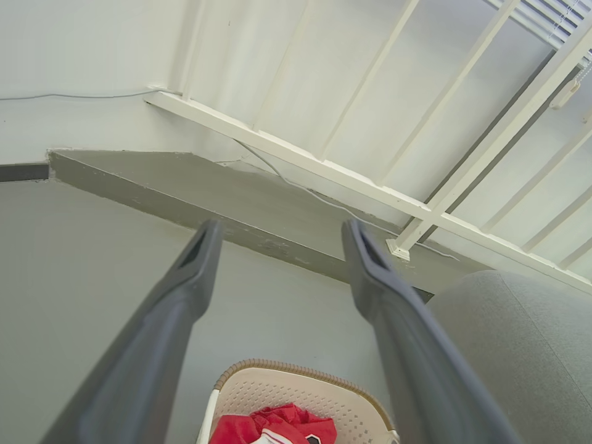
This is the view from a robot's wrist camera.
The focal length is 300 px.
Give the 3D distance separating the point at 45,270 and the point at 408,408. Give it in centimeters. 66.7
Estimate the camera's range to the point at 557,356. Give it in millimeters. 491
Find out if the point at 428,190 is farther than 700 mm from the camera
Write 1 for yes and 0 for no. 1
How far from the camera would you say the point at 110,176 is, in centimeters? 67.7
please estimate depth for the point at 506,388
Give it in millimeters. 509
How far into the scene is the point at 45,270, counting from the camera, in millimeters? 515
